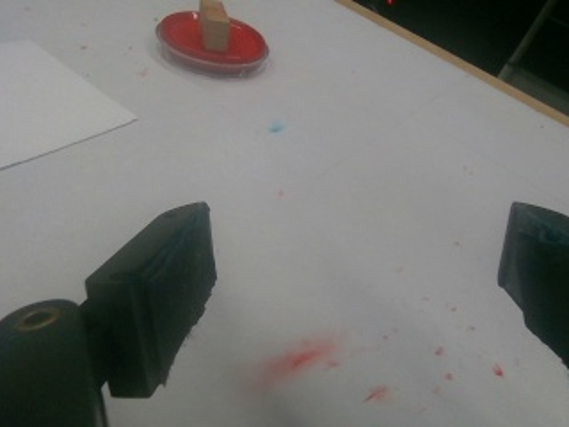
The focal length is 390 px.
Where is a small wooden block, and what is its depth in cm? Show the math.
Location: (216, 31)
Edges: (200, 25), (228, 25)
Size in the image = 228 − 200 = 28 px
Actual size ≈ 1.9 cm
Depth = focal length × actual size ÷ size in the image = 390 × 1.9 ÷ 28 = 26.5 cm
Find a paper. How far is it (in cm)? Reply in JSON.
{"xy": [27, 109], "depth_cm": 19.9}
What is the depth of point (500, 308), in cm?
19.2
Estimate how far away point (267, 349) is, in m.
0.15
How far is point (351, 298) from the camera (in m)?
0.17
